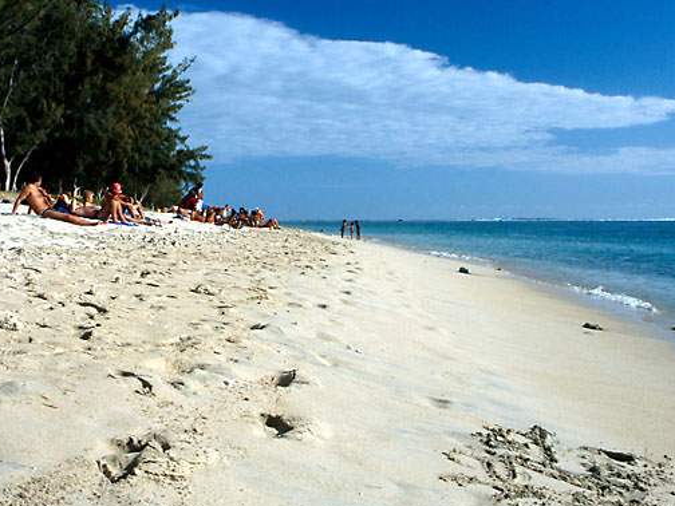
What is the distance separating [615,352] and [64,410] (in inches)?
256

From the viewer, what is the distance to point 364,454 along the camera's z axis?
10.1 ft

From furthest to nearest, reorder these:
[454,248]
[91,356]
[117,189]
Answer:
[454,248]
[117,189]
[91,356]

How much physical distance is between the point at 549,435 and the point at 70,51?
2917cm

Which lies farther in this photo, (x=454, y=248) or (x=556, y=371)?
(x=454, y=248)

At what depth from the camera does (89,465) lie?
8.01ft

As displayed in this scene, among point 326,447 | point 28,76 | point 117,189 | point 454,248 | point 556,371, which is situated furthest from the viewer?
point 454,248

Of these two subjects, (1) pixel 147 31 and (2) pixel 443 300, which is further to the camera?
(1) pixel 147 31

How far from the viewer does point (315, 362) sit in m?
4.60

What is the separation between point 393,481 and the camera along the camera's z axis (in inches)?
111

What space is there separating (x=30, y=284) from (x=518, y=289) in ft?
38.0

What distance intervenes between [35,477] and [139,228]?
1336 centimetres

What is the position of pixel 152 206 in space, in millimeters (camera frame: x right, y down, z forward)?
(-12255, -3046, 39099)

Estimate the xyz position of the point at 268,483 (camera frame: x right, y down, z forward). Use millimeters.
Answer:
(-296, 985, 2556)

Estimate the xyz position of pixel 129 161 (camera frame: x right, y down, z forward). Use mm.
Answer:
(-11312, -4978, 32071)

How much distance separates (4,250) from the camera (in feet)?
25.0

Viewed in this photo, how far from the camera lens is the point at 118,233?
12741 millimetres

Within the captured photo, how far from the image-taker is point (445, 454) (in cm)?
323

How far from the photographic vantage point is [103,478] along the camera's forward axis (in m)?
2.36

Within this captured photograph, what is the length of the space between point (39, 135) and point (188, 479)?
27896 millimetres

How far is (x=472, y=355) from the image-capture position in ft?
19.9

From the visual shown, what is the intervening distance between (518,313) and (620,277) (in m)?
12.0

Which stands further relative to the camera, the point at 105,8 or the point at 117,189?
the point at 105,8
